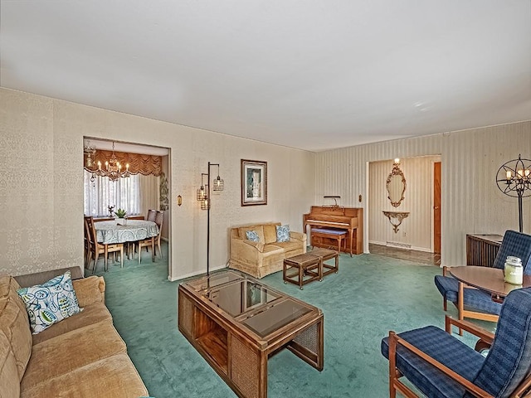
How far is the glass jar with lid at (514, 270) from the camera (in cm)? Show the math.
Endpoints: (513, 256), (513, 284)
True size ≈ 27.2 cm
Apparent size = 284 − 256 = 28 px
Focal length ≈ 260 px
Distance = focal length × true size / apparent size = 260 × 27.2 / 28 = 252.6 cm
